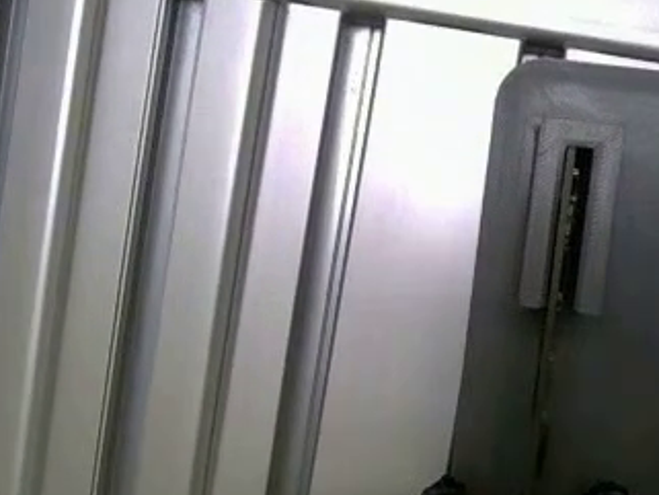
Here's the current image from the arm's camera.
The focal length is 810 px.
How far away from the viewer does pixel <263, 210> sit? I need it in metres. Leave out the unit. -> 0.181
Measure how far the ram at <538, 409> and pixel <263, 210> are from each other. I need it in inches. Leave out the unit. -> 2.9
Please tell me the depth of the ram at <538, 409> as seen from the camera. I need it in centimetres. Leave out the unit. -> 16.1
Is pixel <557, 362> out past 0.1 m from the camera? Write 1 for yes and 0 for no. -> 1
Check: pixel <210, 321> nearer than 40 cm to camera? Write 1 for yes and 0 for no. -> 1
